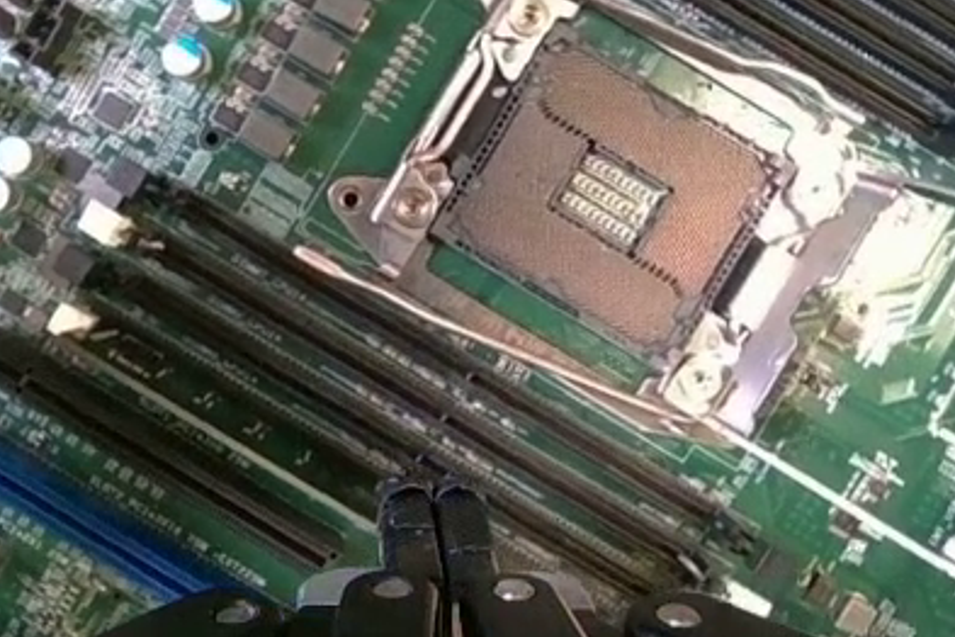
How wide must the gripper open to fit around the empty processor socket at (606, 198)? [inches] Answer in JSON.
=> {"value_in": 2.3}
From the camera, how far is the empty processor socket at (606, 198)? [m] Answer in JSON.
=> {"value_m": 0.202}
